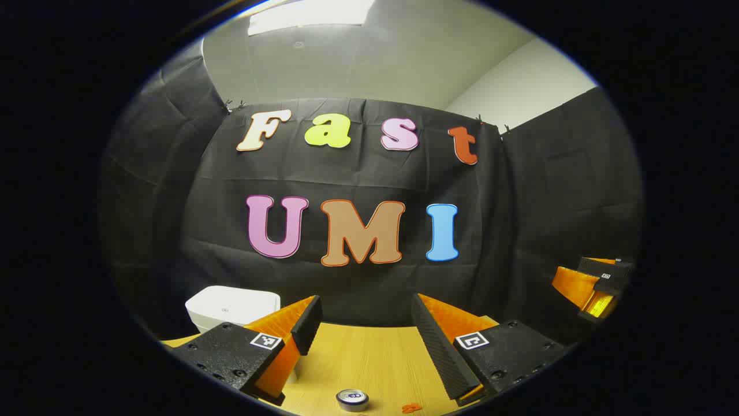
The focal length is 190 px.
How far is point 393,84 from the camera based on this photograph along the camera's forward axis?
60.65 inches

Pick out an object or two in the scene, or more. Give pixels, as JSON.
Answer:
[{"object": "silver pop can", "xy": [353, 398]}, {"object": "white plastic garbage bin", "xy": [231, 306]}, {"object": "pale wooden worktop", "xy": [369, 352]}]

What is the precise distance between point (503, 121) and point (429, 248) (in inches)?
39.87

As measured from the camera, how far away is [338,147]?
775 millimetres

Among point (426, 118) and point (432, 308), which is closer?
point (432, 308)

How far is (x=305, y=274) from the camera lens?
0.68 metres

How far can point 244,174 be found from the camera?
0.71 meters

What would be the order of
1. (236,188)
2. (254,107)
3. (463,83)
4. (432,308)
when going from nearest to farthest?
(432,308) < (236,188) < (254,107) < (463,83)

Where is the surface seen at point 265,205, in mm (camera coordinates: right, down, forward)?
(-452, -22, 703)

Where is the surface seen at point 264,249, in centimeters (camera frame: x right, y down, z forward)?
(-44.8, 19.2, 67.6)

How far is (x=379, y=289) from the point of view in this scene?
2.328ft

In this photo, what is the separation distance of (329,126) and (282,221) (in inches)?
21.78

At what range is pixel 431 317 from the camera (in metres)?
0.10

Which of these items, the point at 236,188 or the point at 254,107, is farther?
the point at 254,107

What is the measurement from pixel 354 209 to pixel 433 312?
62.7cm

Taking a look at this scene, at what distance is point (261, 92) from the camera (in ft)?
4.78

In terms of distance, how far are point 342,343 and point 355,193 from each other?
0.66m

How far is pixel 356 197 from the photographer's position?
2.415ft
